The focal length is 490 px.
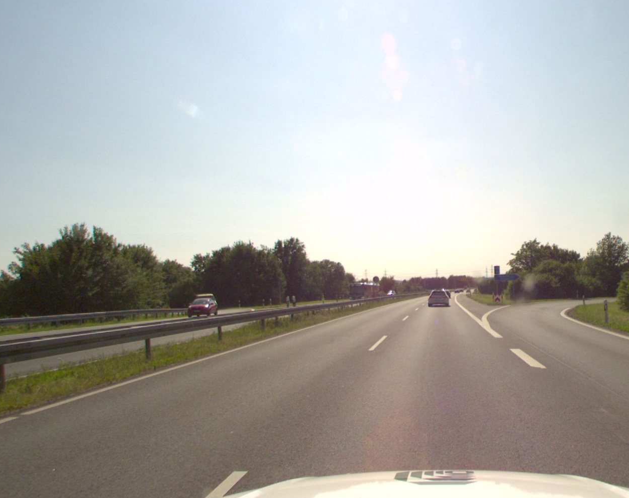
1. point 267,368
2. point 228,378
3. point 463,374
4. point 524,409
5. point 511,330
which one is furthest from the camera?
point 511,330

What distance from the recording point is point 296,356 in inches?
455

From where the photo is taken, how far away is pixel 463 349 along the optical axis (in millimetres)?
11541

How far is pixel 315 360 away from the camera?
430 inches

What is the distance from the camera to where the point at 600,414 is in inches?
202

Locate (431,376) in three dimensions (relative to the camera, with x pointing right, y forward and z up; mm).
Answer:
(2053, 8140, -2181)

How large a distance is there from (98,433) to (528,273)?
215ft

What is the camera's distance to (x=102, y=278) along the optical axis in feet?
134

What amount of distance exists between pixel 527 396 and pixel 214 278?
80.5 m

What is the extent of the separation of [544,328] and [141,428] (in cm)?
1535

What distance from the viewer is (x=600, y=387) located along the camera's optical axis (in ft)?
21.3

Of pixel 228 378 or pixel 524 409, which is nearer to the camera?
pixel 524 409

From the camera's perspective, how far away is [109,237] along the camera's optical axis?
44209mm

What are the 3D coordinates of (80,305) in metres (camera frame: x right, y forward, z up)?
(-16.04, 39.52, -4.15)

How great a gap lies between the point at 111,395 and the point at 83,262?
107 ft

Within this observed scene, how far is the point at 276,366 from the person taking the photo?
10246 millimetres

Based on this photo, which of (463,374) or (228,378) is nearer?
(463,374)

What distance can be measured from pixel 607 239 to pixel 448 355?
6976 centimetres

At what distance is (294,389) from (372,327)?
1268 centimetres

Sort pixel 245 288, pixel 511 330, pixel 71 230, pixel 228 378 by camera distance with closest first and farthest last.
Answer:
1. pixel 228 378
2. pixel 511 330
3. pixel 71 230
4. pixel 245 288

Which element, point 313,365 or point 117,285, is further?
point 117,285

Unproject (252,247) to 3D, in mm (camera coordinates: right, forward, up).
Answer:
(-9091, 83974, 99)

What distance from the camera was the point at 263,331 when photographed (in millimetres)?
19468
